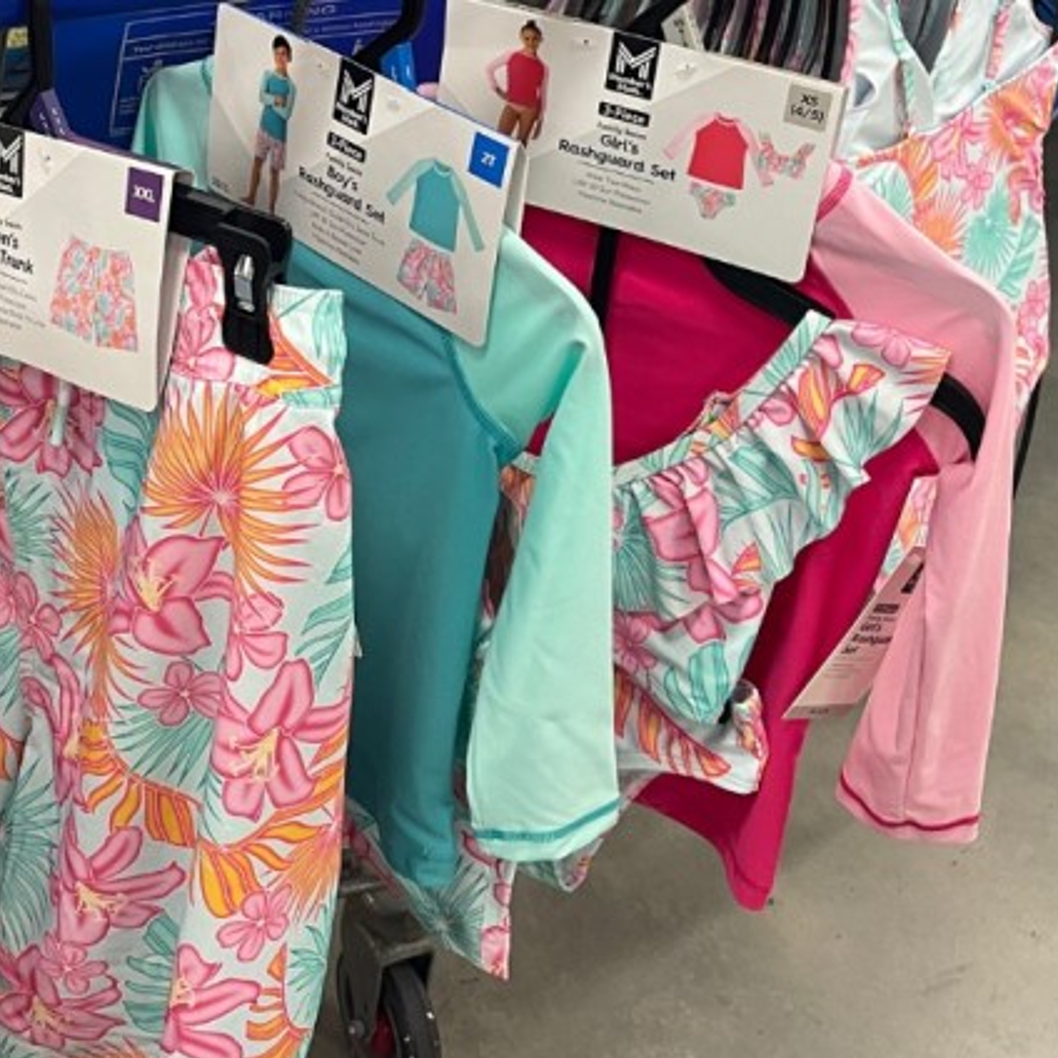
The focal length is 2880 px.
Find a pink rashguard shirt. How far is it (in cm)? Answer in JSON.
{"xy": [859, 545], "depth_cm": 170.8}
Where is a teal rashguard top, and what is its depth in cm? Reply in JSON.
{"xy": [442, 550], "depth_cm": 158.5}
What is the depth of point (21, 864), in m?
1.72
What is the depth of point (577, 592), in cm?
155.3
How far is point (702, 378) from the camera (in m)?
1.69
